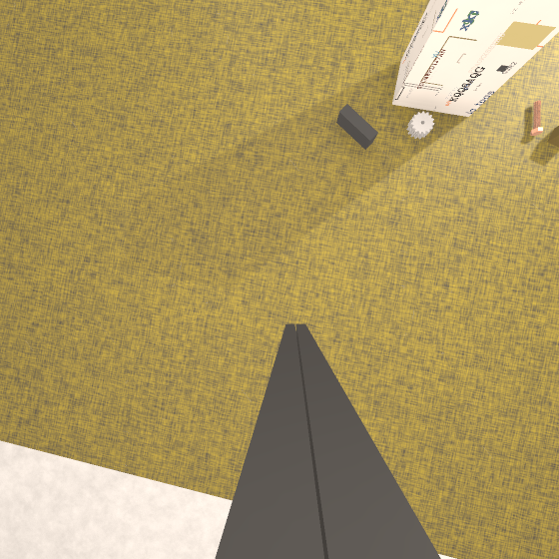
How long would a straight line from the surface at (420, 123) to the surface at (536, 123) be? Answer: Approximately 17.3 cm
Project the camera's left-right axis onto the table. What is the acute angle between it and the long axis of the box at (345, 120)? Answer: Approximately 45°
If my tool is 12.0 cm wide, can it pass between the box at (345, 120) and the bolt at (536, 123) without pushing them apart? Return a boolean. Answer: True
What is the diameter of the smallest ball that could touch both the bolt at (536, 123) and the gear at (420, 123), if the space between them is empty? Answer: Approximately 14.7 cm
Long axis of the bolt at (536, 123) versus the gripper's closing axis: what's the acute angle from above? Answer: Approximately 87°
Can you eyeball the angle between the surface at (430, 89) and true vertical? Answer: Approximately 0°
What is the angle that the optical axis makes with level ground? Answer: Approximately 87°
